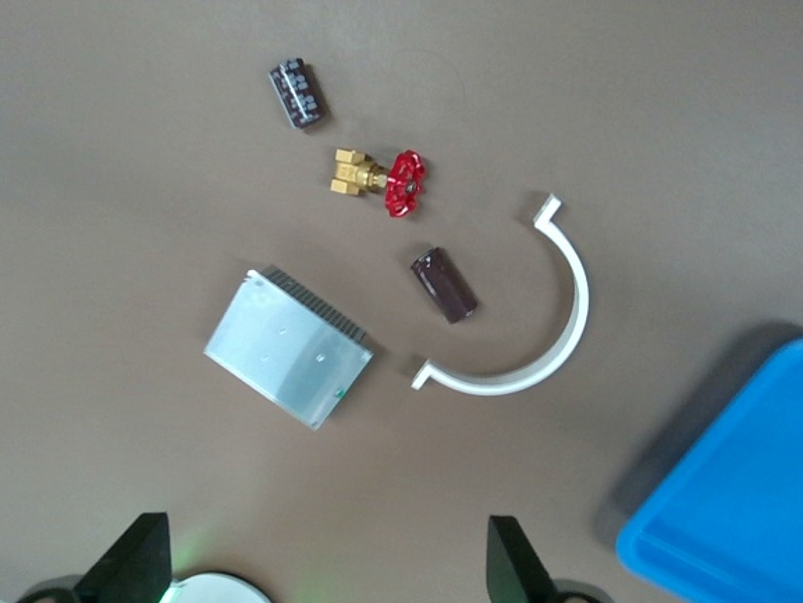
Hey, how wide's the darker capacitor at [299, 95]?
About 3.0 centimeters
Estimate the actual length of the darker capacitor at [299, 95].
About 5.0 centimeters
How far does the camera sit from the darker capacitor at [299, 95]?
About 41.8 centimeters
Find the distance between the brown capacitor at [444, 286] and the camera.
About 45.4 centimeters
